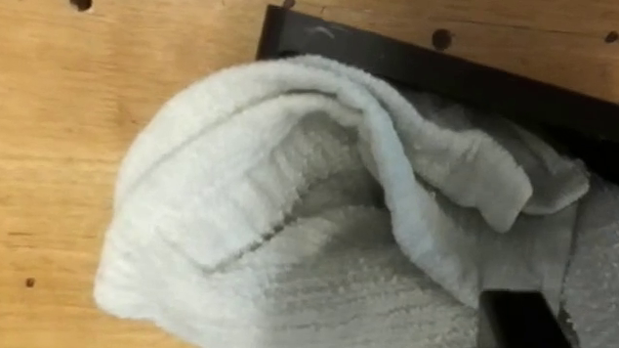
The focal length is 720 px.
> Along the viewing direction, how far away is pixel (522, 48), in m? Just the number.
0.32
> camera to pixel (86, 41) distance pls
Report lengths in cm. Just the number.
34
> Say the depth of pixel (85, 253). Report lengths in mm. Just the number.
351
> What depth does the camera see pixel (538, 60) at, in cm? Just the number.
32
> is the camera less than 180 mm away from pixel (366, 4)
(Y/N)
N
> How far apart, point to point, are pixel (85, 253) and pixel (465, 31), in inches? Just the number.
8
